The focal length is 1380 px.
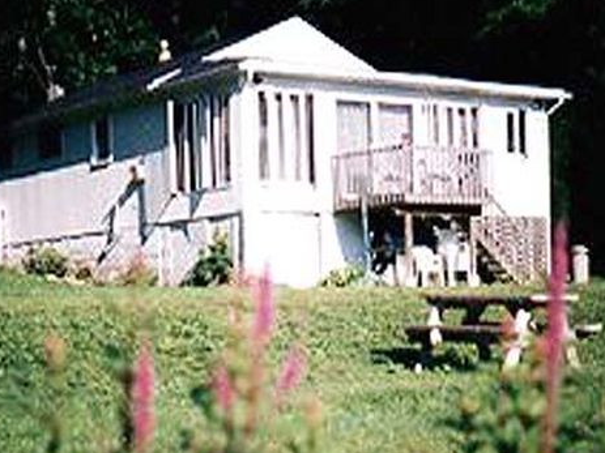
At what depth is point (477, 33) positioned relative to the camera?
134 ft

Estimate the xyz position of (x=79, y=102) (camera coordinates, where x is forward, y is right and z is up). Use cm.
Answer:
(3095, -499, 277)

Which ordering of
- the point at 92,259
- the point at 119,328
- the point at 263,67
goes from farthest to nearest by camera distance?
the point at 92,259 > the point at 263,67 > the point at 119,328

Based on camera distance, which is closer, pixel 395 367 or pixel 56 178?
pixel 395 367

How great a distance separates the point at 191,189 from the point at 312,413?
78.9ft

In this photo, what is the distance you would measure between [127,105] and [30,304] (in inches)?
573

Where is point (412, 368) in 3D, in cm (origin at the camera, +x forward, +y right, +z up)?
(1548, 124, -161)

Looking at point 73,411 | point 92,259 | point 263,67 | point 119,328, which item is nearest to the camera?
point 73,411

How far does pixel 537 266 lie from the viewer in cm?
2828

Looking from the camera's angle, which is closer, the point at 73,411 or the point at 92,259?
the point at 73,411

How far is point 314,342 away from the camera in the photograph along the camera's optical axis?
16.5 m

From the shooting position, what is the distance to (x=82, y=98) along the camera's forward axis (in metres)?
31.3

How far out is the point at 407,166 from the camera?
2593cm

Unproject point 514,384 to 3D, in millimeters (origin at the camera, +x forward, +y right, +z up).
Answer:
(3716, 574, -429)

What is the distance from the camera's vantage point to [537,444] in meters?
3.47

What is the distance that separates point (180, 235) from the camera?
1074 inches

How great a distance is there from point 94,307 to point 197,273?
32.5ft

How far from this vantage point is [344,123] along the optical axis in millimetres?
27291

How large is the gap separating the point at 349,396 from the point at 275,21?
35.0m

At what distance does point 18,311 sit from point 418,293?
6.98 m

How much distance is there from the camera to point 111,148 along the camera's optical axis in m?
30.3

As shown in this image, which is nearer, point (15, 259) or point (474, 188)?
point (474, 188)

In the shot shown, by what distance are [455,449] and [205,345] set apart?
628cm
